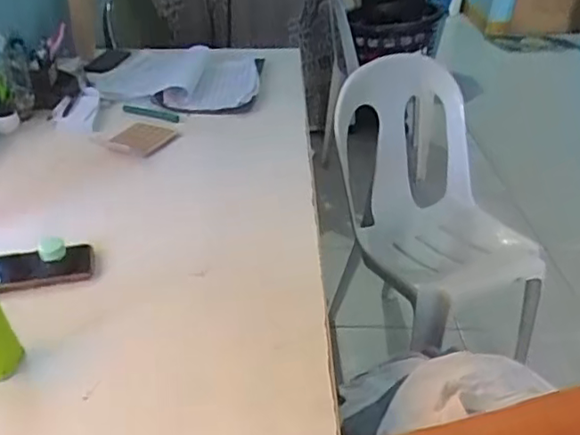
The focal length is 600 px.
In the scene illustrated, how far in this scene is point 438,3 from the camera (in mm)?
2290

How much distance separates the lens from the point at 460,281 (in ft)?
4.213

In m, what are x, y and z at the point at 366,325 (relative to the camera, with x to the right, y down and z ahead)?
(0.218, 0.310, 1.734)

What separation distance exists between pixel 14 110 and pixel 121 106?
24.2 centimetres

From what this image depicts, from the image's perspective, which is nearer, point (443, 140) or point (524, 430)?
point (524, 430)

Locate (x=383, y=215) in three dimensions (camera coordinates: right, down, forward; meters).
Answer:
(0.227, -0.005, 1.487)

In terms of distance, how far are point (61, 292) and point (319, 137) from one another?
162.9 cm

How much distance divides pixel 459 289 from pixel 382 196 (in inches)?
12.51

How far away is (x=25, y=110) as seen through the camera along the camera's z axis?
4.438 ft

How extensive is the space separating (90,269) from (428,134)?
4.396ft

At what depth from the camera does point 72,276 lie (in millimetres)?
848

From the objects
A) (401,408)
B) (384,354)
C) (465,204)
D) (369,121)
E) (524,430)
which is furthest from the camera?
(384,354)

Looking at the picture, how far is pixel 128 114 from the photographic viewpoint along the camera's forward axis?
1371 millimetres

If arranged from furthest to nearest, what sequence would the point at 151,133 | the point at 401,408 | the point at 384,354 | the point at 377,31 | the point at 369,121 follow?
the point at 377,31
the point at 384,354
the point at 369,121
the point at 151,133
the point at 401,408

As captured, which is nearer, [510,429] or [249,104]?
[510,429]

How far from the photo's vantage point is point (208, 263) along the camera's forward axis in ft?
4.884

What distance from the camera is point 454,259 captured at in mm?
1446

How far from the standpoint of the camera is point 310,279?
60.23 inches

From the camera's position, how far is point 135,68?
61.16 inches

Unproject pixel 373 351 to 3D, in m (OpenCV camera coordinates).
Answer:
(0.243, 0.391, 1.769)

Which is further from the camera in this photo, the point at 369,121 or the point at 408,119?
the point at 408,119

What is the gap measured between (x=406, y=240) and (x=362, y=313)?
0.303 m

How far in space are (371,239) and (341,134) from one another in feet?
1.000
